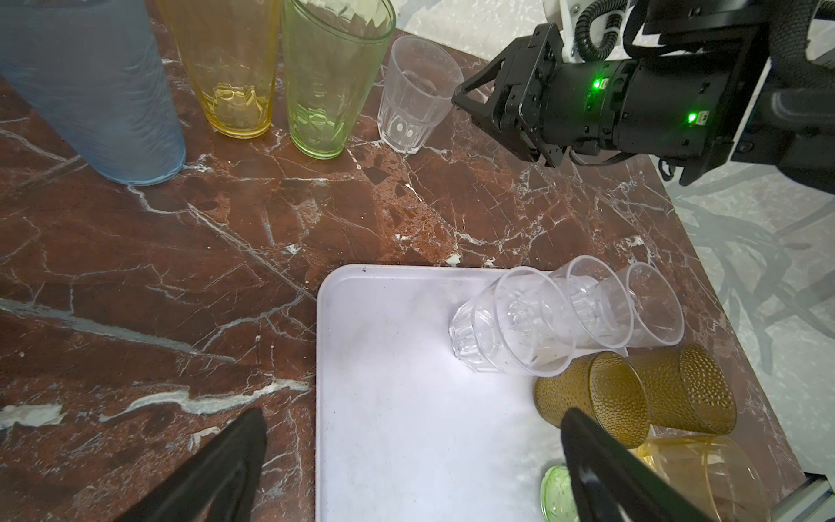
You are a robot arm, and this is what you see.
**Along the direction of approach, how far does the lilac tray at (407,384) lie ahead of the tips?
(A) 2.8 centimetres
(B) 7.8 centimetres
(C) 4.6 centimetres
(D) 13.1 centimetres**
(D) 13.1 centimetres

**Give the horizontal offset in the image from the fingertips to the lilac tray at (407,384). Report lengths in centimetres.**
left by 0.6 centimetres

